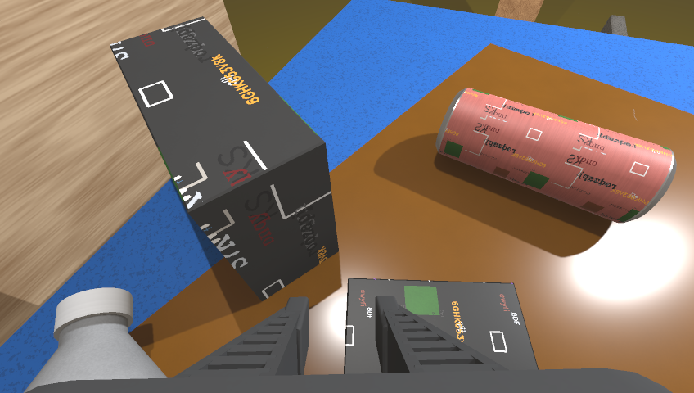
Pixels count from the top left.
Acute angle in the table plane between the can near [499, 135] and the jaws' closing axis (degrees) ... 34 deg
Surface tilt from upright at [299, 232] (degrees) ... 0 deg
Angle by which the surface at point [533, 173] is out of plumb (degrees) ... 5 deg
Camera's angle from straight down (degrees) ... 36 deg
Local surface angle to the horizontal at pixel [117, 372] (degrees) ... 54 deg
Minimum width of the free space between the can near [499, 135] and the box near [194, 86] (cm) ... 10.6 cm
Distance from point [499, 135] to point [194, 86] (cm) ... 18.6 cm
